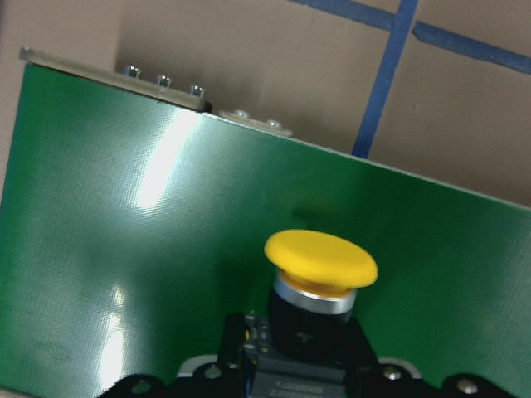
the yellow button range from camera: 14.0 cm
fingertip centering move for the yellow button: 0.6 cm to the right; 3.9 cm up
